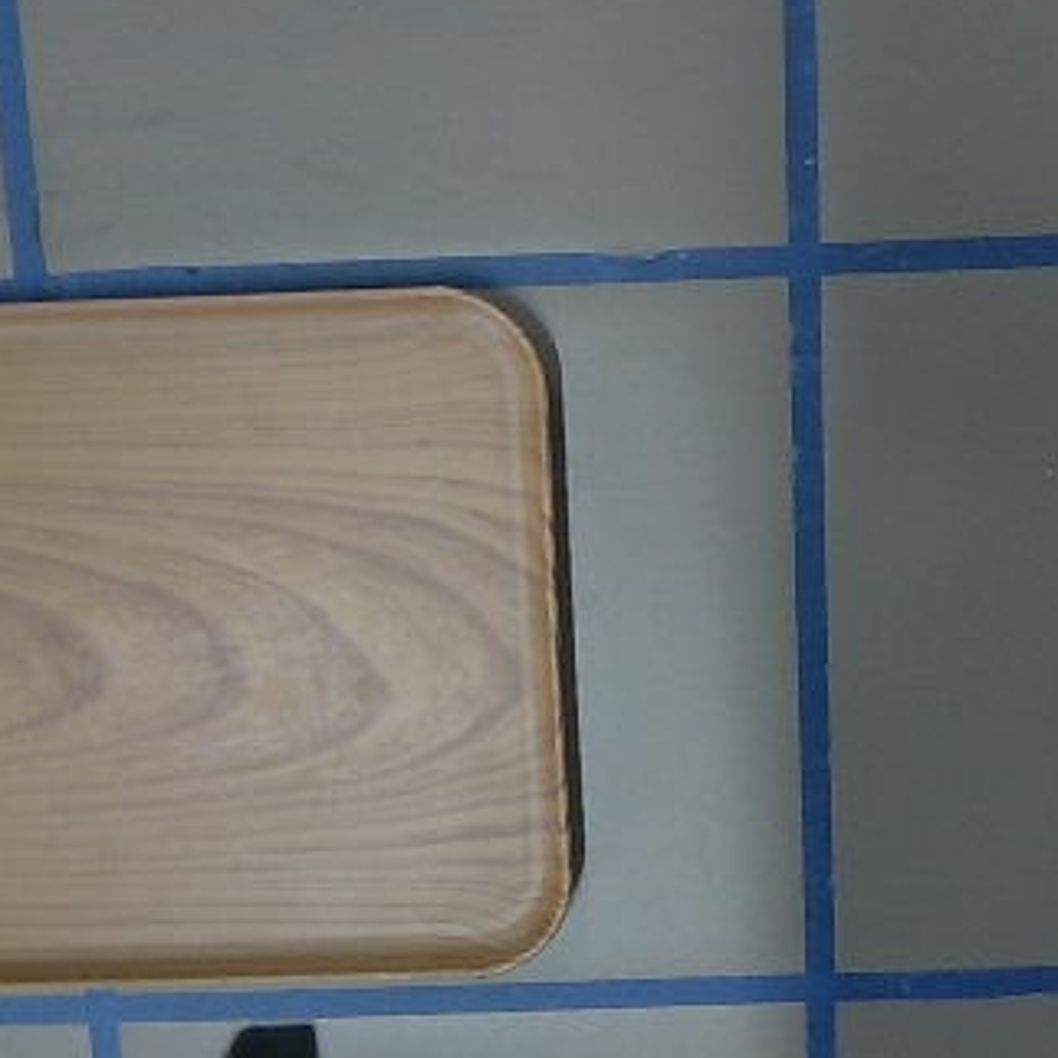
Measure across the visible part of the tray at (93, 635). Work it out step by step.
Real size ≈ 22.8 cm
Opposite edges: (76, 305), (99, 985)
Size in the image = sqrt((99 - 76)^2 + (985 - 305)^2) = 680 px
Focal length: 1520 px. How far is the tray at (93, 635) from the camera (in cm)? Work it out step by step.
Distance from the camera = focal length * real size / size in the image = 1520 * 22.8 / 680 = 51.0 cm
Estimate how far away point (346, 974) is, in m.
0.51
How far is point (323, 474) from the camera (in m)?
0.49
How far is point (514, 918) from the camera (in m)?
0.51
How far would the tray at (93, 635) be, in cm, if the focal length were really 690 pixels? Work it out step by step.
Distance from the camera = focal length * real size / size in the image = 690 * 22.8 / 680 = 23.1 cm
